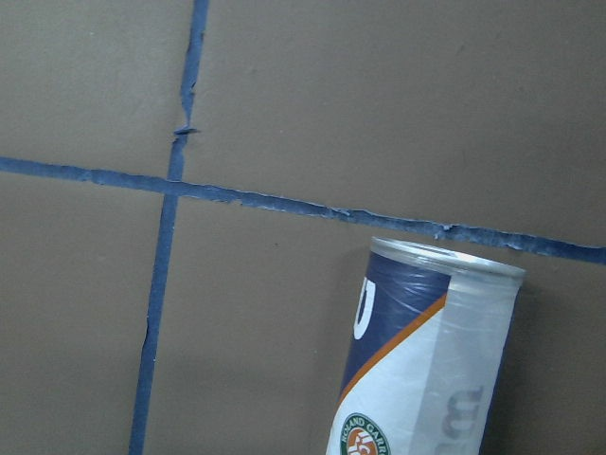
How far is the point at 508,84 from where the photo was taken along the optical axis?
255 mm

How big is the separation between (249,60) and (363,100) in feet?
0.253

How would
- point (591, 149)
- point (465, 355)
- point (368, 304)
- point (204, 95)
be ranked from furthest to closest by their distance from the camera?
1. point (204, 95)
2. point (591, 149)
3. point (368, 304)
4. point (465, 355)

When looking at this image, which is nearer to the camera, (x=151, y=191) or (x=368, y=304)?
(x=368, y=304)

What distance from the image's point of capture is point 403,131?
0.265m

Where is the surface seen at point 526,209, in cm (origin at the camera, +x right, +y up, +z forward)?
(12.9, 1.2, 25.4)

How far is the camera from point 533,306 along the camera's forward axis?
0.255m

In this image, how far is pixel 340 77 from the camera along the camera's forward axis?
0.270 meters

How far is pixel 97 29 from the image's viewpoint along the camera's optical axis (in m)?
0.296

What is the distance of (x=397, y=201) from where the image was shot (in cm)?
26.6

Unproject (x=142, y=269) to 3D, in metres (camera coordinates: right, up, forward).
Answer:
(-0.107, -0.026, 0.293)

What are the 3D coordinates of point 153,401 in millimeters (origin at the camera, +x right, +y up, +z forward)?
(-100, -114, 294)

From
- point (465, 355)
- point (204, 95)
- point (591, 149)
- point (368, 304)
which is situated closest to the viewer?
point (465, 355)

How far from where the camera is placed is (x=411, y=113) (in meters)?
0.264

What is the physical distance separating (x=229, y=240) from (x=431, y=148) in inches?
5.39

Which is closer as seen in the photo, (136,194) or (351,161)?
(351,161)

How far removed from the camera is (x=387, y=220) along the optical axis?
26.7cm

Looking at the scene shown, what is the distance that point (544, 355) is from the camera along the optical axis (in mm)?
254

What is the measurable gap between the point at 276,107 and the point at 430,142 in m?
0.097

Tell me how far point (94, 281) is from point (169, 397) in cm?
9.3

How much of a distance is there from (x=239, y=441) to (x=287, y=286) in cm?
10.6

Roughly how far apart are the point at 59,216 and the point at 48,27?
0.131m

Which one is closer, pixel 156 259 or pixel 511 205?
pixel 511 205
